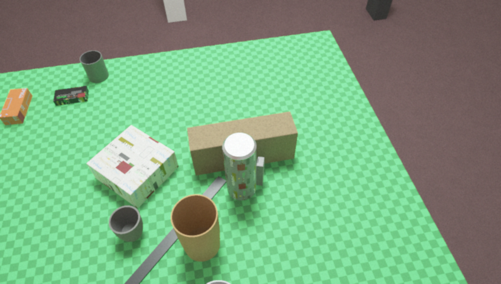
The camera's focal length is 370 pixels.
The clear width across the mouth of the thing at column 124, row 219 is 4 cm.
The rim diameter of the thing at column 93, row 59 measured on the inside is 4 cm.
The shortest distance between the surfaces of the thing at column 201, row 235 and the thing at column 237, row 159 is 6 cm.
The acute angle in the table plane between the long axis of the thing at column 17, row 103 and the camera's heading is 6 deg.
